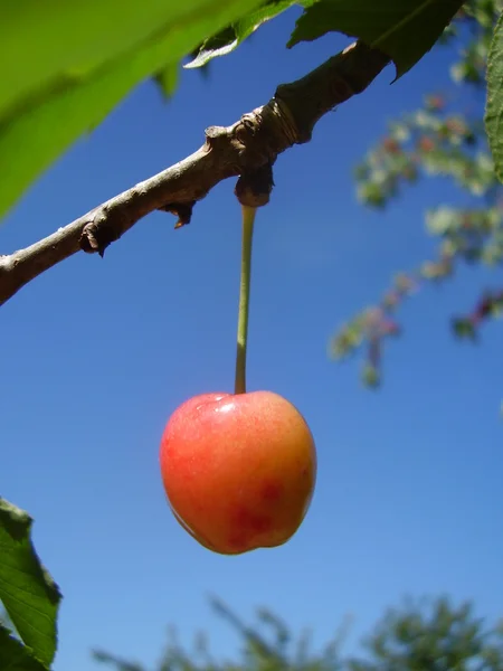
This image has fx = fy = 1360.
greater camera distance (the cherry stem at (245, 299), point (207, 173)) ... cherry stem at (245, 299)
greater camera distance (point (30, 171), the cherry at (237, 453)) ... cherry at (237, 453)
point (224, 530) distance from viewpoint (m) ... 0.18
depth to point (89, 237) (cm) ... 16
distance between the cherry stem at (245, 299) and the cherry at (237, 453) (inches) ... 1
